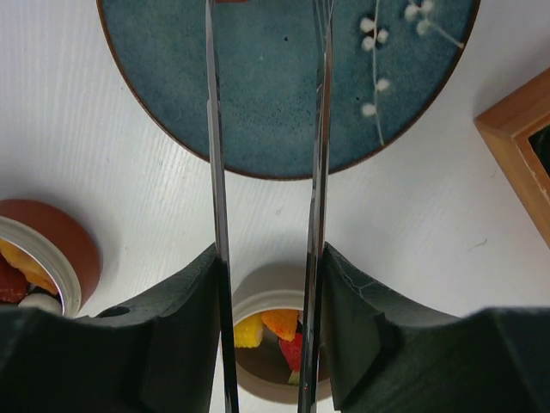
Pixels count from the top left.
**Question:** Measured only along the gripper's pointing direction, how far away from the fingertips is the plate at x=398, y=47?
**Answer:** ~11.9 centimetres

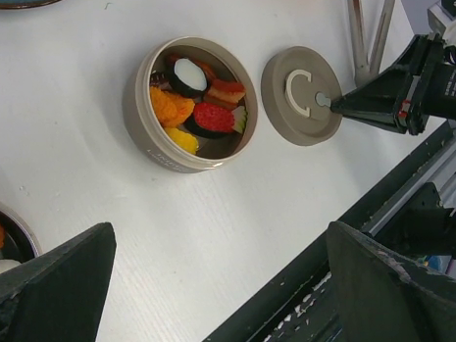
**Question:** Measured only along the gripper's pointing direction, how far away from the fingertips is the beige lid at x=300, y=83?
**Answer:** ~28.8 centimetres

